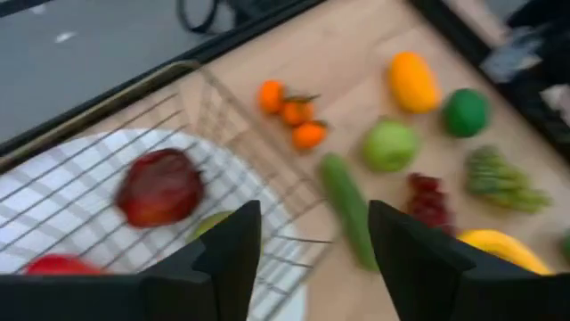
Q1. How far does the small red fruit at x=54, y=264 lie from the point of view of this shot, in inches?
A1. Along the camera's viewing axis, the small red fruit at x=54, y=264 is 10.0 inches out.

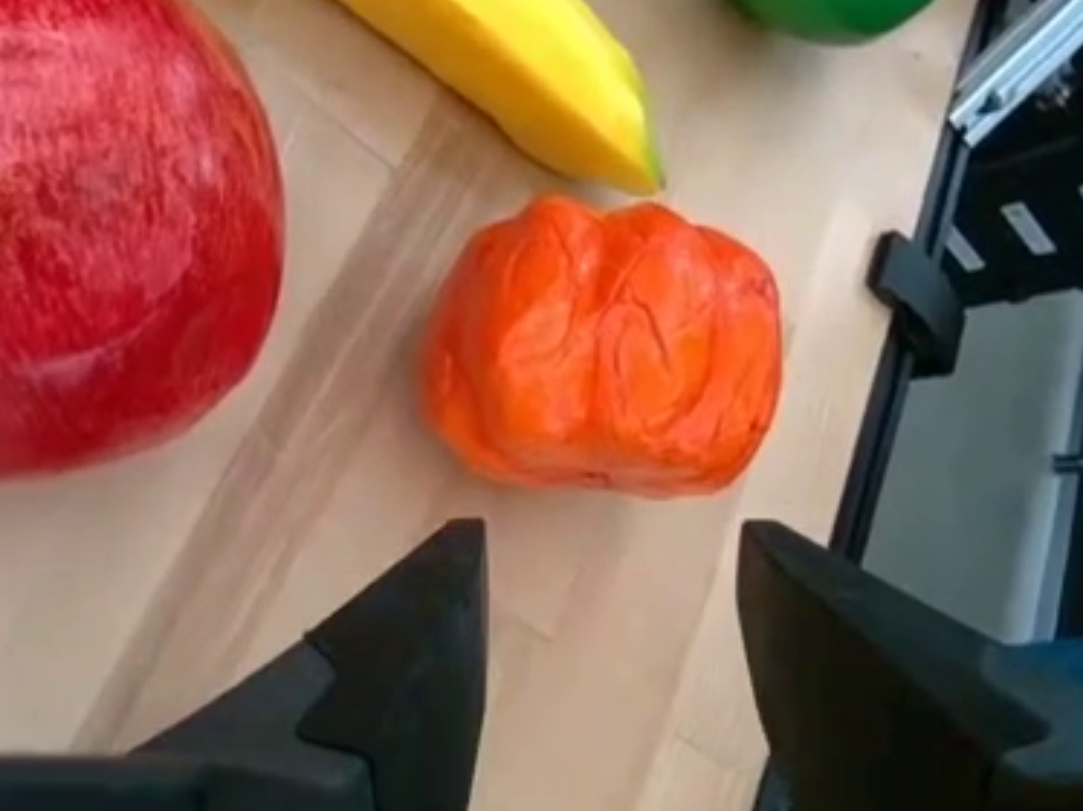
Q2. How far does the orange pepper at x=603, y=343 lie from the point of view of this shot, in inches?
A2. Along the camera's viewing axis, the orange pepper at x=603, y=343 is 6.8 inches out.

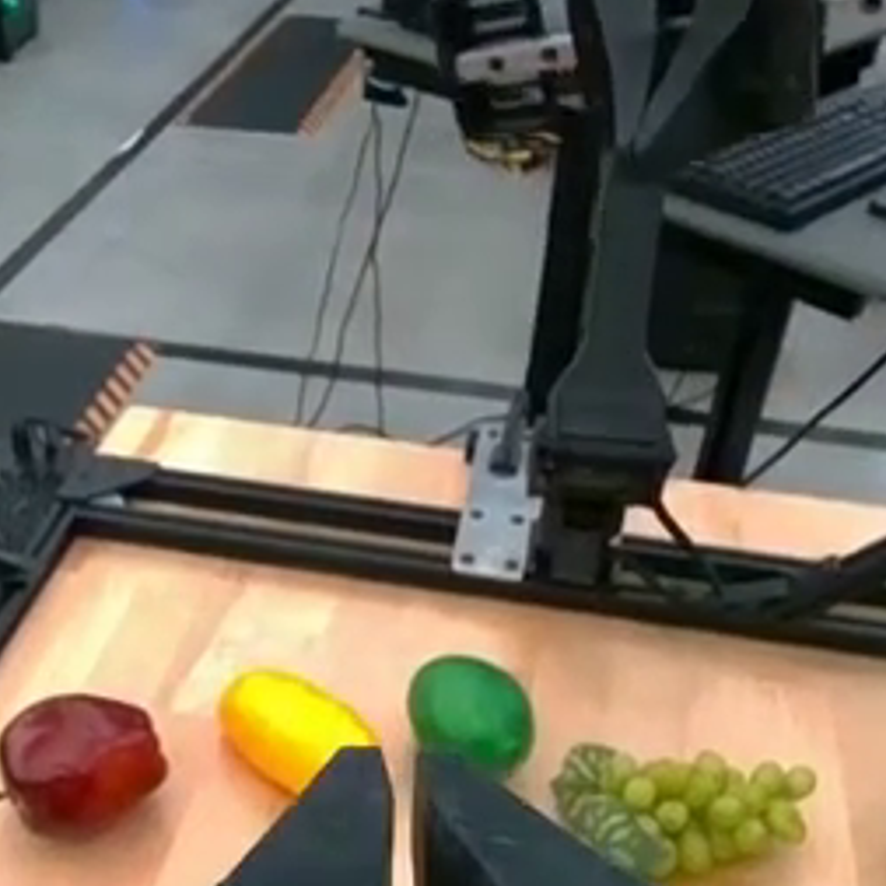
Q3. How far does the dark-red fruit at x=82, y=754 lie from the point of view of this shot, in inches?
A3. Along the camera's viewing axis, the dark-red fruit at x=82, y=754 is 23.9 inches out.

